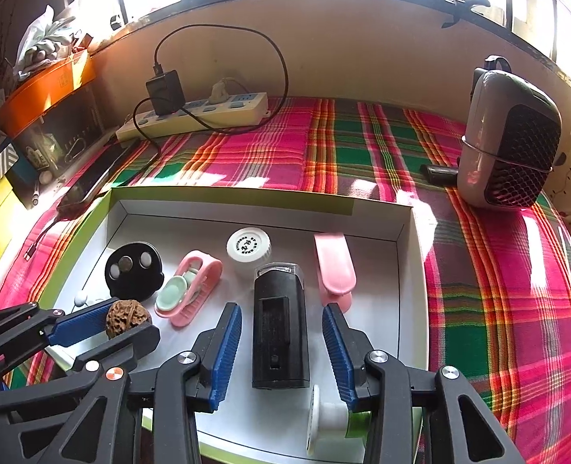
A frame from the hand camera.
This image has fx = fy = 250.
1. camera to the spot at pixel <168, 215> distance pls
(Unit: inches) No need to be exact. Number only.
8
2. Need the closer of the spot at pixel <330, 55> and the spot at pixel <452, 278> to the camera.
spot at pixel <452, 278>
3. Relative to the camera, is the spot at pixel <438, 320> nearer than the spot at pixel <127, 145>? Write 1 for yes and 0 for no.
1
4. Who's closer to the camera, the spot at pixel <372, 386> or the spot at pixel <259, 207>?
spot at pixel <372, 386>
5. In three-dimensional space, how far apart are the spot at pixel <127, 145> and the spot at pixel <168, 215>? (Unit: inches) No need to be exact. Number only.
9
